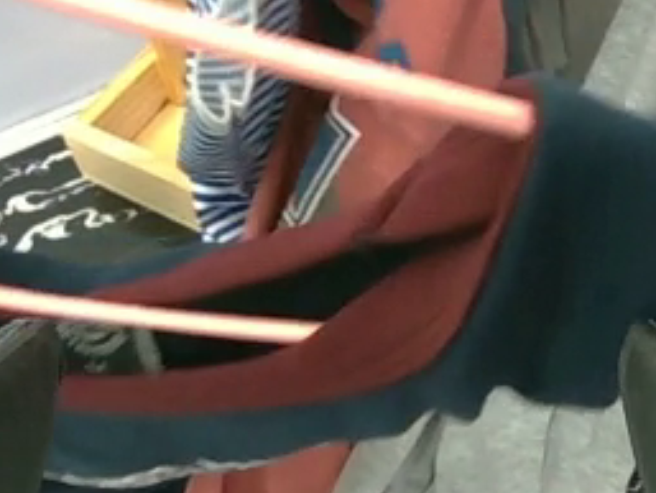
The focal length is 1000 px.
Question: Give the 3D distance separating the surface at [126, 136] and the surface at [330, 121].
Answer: 371 mm

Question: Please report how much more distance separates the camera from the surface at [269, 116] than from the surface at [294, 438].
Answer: 274 mm

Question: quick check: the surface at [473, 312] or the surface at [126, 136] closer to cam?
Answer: The surface at [473, 312]

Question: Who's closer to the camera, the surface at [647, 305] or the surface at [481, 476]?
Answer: The surface at [647, 305]

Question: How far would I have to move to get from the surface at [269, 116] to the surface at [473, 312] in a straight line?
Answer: 348 mm

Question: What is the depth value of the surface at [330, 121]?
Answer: 464 mm

